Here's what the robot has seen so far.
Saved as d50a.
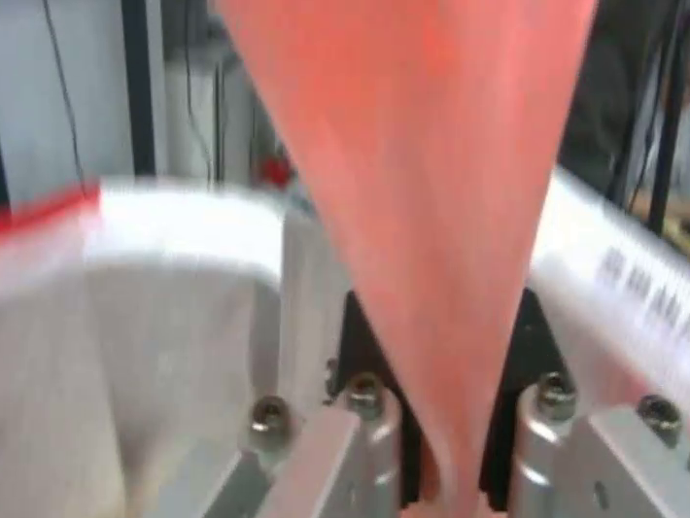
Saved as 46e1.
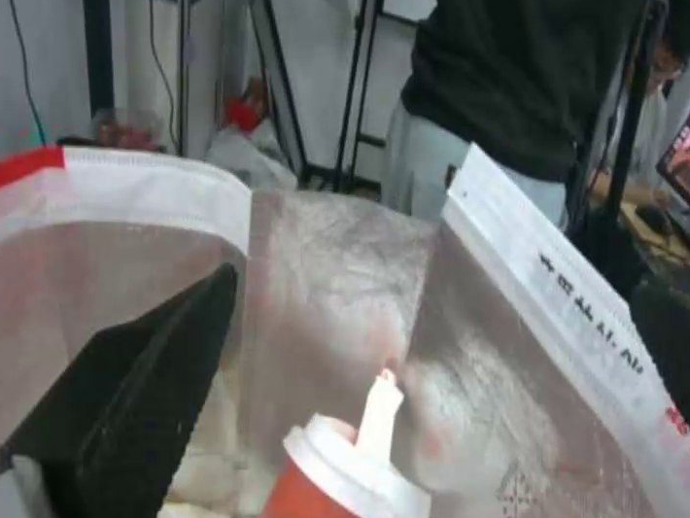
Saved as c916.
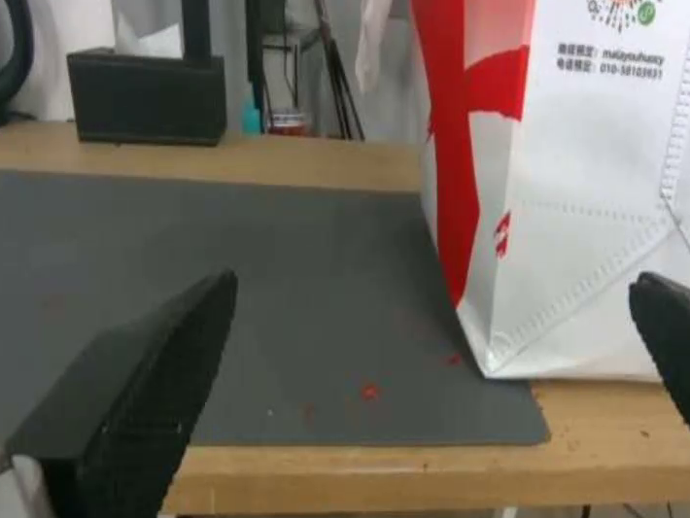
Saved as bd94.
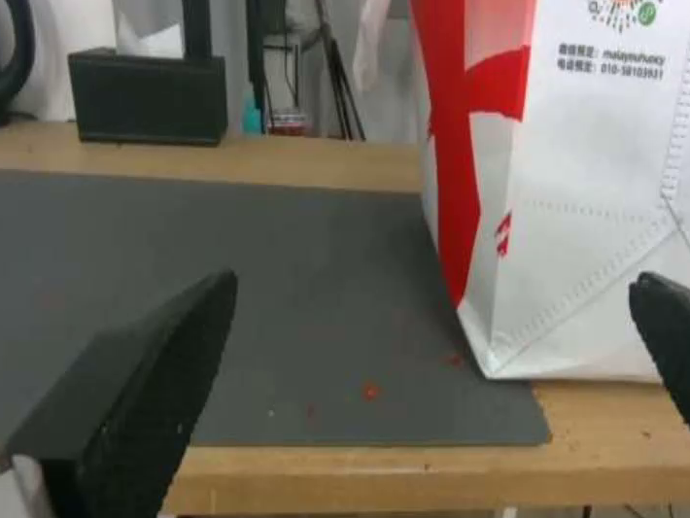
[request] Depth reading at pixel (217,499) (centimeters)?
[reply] 25.4
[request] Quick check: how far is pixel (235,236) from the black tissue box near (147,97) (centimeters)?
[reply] 36.2
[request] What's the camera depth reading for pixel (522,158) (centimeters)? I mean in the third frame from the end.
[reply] 76.5
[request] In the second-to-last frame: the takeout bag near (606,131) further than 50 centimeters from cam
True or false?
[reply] False.
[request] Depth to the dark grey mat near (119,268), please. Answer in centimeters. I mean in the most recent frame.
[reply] 42.4
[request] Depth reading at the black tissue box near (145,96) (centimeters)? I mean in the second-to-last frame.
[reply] 75.5
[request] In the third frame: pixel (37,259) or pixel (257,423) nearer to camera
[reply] pixel (257,423)
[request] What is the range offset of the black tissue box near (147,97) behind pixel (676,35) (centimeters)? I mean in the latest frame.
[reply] 51.7
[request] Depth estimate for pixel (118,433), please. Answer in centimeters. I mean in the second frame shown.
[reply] 7.6
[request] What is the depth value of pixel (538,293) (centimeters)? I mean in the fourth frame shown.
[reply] 28.8
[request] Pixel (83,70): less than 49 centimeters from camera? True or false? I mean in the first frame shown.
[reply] False.
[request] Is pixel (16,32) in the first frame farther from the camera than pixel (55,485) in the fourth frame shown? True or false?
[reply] True.
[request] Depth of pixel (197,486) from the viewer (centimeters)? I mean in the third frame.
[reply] 25.2
